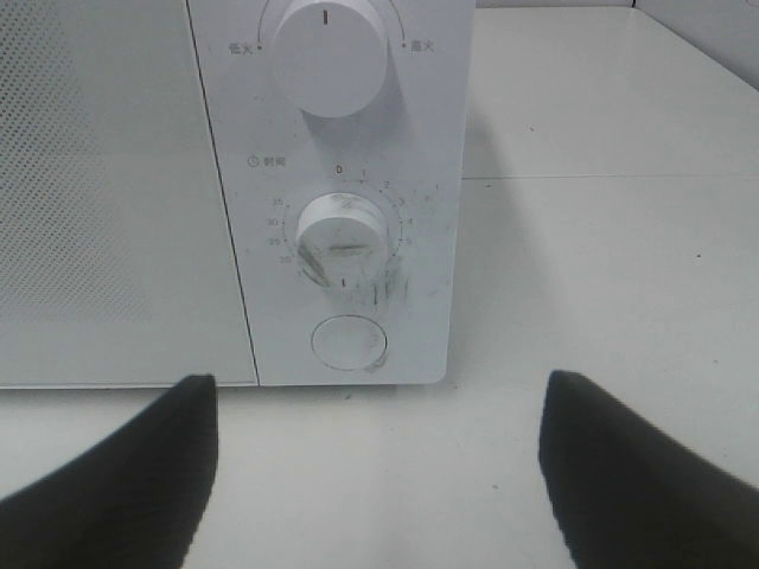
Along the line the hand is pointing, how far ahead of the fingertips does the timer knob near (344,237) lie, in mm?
113
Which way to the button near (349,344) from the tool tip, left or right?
left
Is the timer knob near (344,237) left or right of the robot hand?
left
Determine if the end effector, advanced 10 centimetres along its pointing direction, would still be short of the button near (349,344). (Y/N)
Y.
